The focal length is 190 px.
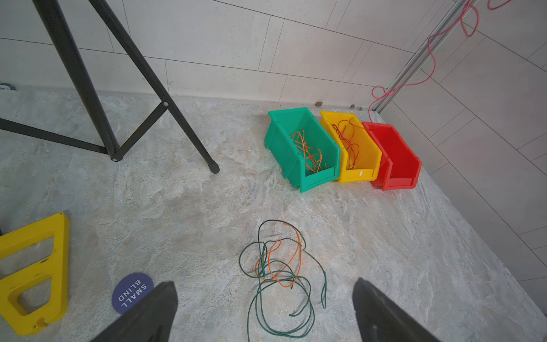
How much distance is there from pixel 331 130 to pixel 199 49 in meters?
0.360

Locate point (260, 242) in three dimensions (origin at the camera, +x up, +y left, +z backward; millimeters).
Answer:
(-106, 11, -342)

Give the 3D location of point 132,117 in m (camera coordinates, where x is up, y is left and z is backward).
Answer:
(0.125, 0.287, -0.410)

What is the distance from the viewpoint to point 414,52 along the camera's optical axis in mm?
635

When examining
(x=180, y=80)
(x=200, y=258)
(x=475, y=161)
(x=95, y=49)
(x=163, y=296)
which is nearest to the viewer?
(x=163, y=296)

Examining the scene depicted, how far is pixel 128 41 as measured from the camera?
21.2 cm

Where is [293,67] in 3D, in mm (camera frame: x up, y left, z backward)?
(306, -80, -559)

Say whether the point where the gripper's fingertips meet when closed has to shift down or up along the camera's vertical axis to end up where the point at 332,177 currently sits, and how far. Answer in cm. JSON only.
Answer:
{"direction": "up", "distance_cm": 5.3}

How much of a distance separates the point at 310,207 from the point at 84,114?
19.36 inches

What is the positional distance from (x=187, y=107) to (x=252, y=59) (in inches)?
8.08

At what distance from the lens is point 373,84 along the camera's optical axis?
69.7 cm

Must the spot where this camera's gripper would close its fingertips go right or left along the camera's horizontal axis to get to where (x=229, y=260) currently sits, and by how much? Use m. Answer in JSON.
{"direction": "left", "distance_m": 0.059}

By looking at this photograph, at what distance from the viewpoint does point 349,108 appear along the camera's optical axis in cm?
75.5

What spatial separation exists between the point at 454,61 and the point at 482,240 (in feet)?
1.627

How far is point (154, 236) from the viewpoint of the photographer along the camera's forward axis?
0.981ft

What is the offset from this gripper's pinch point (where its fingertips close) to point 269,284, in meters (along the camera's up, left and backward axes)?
(-0.109, -0.005, -0.213)

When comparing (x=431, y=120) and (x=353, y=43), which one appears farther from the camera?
(x=431, y=120)

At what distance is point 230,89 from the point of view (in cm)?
54.7

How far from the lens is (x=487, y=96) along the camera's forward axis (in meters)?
0.527

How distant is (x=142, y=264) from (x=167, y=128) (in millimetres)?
269

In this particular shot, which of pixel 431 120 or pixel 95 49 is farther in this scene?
pixel 431 120

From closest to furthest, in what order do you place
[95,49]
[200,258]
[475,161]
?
1. [200,258]
2. [95,49]
3. [475,161]

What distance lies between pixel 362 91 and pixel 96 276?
85.7 centimetres

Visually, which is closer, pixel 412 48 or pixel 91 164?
pixel 91 164

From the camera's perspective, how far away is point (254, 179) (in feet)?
1.361

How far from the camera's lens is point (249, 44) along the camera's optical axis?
0.472m

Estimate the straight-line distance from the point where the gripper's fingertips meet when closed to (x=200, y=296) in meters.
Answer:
0.229
